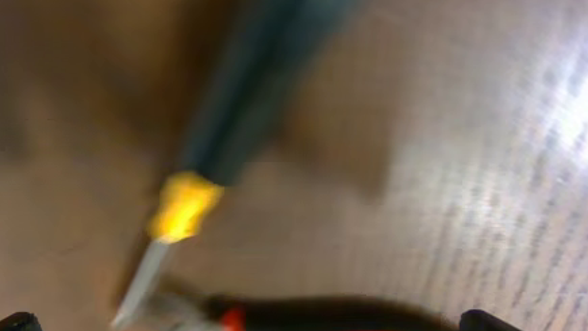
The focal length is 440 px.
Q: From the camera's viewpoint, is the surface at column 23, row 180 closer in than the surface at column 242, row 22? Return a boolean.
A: False
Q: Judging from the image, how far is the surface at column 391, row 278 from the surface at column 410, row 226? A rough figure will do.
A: 2 centimetres
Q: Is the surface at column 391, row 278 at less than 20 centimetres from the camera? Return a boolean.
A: True
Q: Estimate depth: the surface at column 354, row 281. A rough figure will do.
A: 14 centimetres
